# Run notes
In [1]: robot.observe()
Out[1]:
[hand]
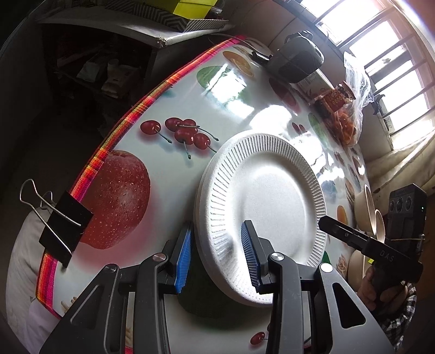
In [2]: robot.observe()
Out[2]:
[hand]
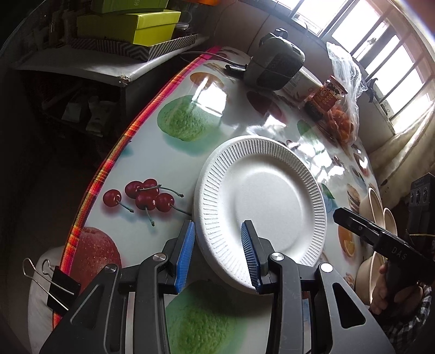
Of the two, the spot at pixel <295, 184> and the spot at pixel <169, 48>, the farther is the spot at pixel <169, 48>.
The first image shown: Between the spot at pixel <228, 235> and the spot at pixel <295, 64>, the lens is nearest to the spot at pixel <228, 235>.
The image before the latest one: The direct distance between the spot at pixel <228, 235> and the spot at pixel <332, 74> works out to 782 mm.
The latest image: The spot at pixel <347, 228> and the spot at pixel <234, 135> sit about 189 mm from each other.
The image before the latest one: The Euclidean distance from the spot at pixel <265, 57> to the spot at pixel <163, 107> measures 332 mm.
